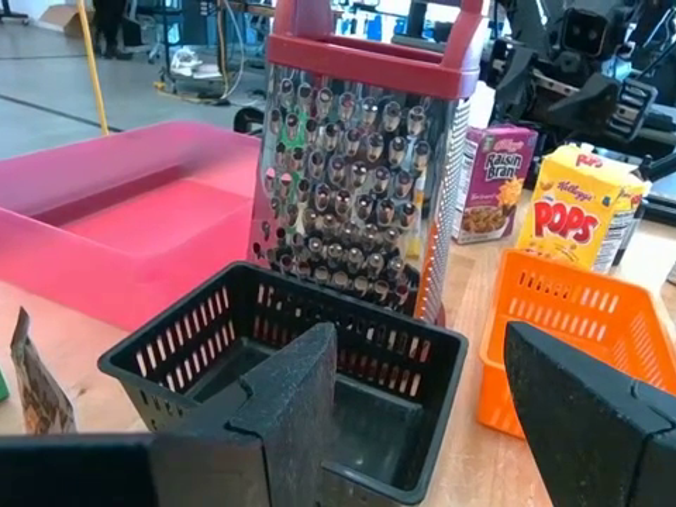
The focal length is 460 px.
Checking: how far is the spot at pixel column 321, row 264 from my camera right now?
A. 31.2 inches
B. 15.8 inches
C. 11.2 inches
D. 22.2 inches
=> C.
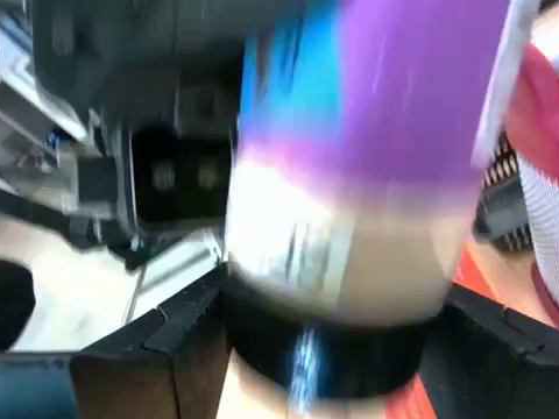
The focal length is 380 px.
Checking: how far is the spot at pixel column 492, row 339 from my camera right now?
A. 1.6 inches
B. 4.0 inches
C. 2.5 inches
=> C.
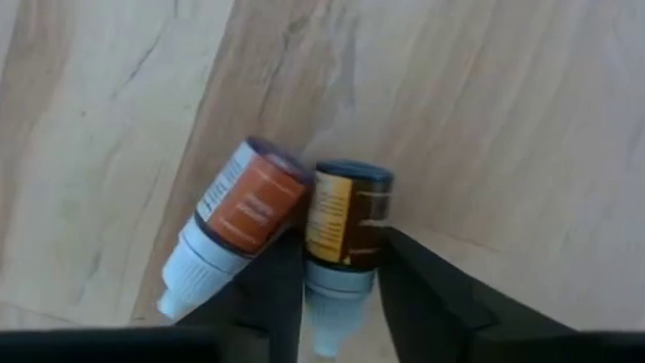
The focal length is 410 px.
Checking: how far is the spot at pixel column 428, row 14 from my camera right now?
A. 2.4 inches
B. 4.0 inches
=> B.
